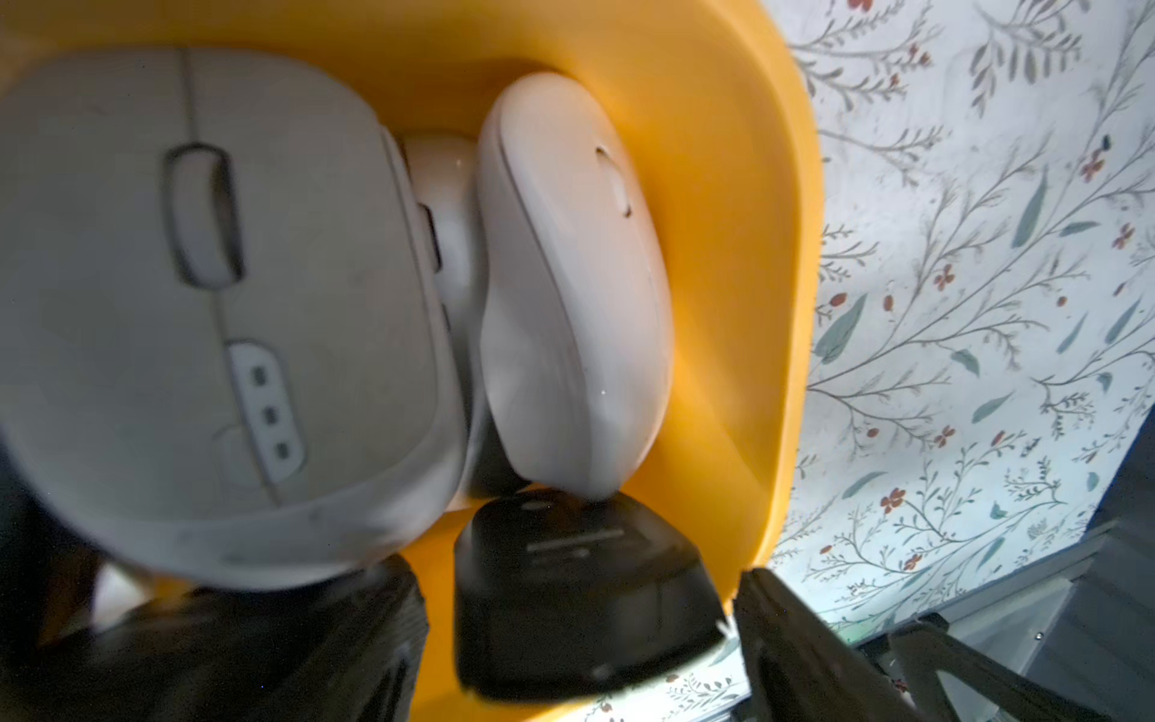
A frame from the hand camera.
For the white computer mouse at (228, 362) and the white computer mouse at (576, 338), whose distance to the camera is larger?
white computer mouse at (576, 338)
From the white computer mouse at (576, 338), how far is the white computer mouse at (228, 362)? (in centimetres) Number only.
5.6
